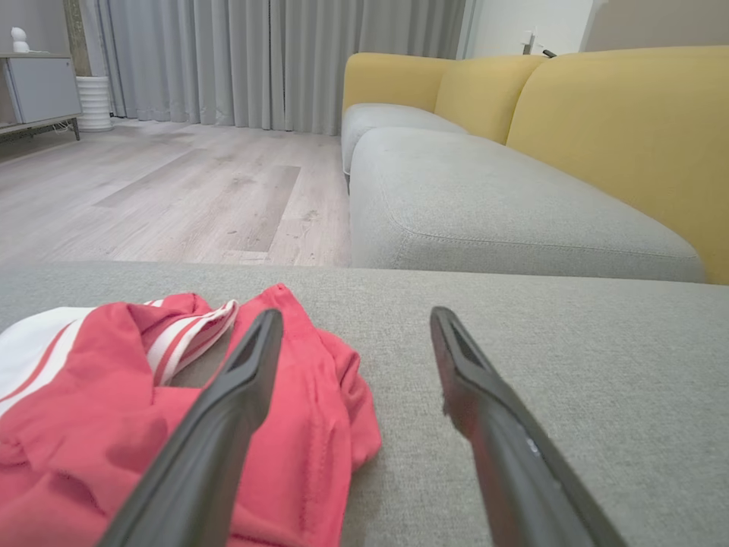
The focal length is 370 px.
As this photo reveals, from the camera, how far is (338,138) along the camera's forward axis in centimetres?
318.5

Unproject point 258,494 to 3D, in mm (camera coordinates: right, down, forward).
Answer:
(-34, 72, 115)

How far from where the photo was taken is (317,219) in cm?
146.8

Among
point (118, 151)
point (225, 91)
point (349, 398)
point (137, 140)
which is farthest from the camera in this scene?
point (225, 91)

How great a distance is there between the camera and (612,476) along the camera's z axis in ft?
0.535

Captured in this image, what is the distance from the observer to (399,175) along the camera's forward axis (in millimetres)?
789

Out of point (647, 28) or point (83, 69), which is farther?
point (83, 69)

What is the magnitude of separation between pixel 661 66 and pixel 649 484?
3.348ft

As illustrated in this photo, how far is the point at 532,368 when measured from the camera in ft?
0.741

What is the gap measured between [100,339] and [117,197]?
1.606 m

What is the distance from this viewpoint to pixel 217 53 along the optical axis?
3034 mm

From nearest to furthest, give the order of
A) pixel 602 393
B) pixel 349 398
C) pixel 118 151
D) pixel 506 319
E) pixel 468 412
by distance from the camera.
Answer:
pixel 468 412
pixel 349 398
pixel 602 393
pixel 506 319
pixel 118 151

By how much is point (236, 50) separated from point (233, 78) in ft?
0.691

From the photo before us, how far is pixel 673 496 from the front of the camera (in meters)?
0.157

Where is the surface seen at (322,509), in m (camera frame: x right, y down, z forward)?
(-0.014, 0.080, 0.121)

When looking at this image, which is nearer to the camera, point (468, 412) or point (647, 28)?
point (468, 412)

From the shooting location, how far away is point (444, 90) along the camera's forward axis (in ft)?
7.645

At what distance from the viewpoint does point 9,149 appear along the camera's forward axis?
1960mm

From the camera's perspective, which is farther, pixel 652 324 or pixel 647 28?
pixel 647 28

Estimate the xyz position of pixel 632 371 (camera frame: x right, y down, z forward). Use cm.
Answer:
(16.9, 6.2, 23.2)

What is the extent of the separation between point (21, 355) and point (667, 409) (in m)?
0.329

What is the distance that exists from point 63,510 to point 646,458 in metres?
0.228

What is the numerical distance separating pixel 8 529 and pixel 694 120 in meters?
1.022
